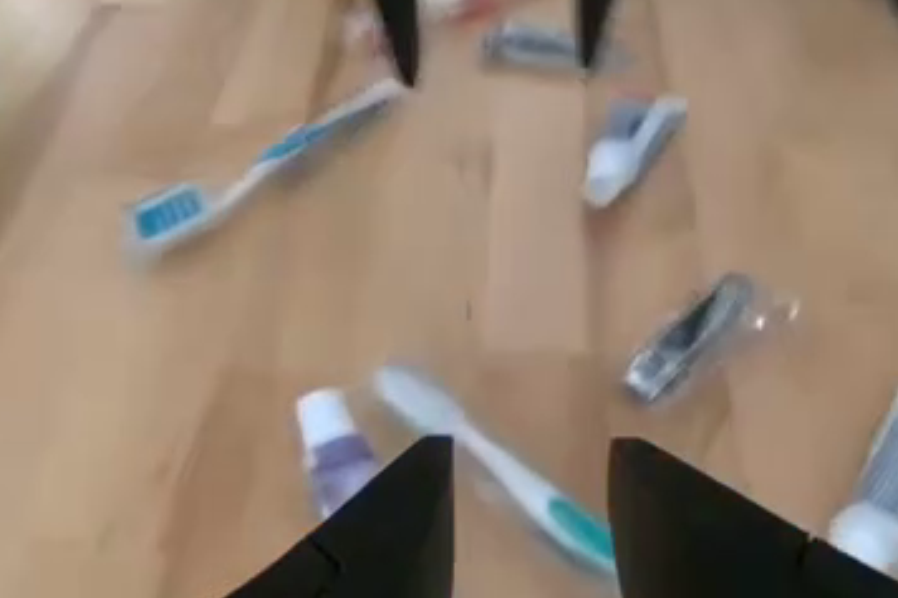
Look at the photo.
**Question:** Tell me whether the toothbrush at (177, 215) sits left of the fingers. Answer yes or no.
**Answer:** Yes.

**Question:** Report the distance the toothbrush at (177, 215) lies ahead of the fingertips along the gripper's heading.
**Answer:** 23.1 centimeters.

